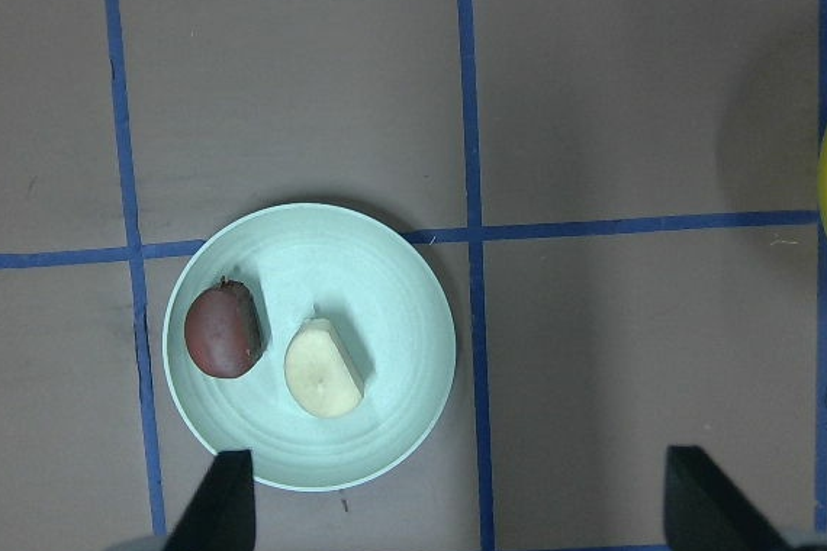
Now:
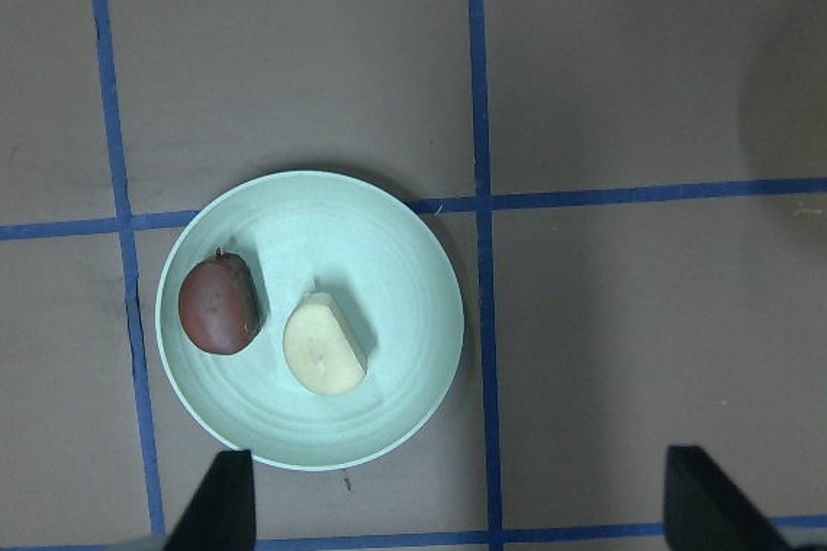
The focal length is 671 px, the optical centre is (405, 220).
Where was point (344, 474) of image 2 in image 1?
[342, 496]
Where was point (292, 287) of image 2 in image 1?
[293, 314]
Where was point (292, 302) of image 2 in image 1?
[293, 328]
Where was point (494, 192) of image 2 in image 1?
[485, 223]
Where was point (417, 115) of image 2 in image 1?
[412, 150]
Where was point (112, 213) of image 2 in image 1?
[123, 243]
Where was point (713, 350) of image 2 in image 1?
[696, 375]
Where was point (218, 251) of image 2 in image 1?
[223, 279]
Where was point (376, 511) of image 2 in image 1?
[372, 532]
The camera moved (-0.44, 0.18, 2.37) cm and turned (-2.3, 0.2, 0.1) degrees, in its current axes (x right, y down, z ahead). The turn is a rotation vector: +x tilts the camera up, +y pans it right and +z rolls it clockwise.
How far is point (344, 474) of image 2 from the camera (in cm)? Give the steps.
Same point in image 1: (342, 496)
Lens distortion: small
Without the rotation = (342, 496) rotated by (2.3, -0.2, -0.1) degrees = (341, 465)
Parallax in y = 465 - 474 = -9 px, too small to triangulate
Depth by eye ≈ 47.8 cm
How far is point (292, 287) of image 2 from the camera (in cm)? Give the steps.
Same point in image 1: (293, 314)
Lens distortion: small
Without the rotation = (293, 314) rotated by (2.3, -0.2, -0.1) degrees = (291, 287)
Parallax in x = 291 - 292 = -1 px, too small to triangulate
Depth by eye ≈ 45.8 cm
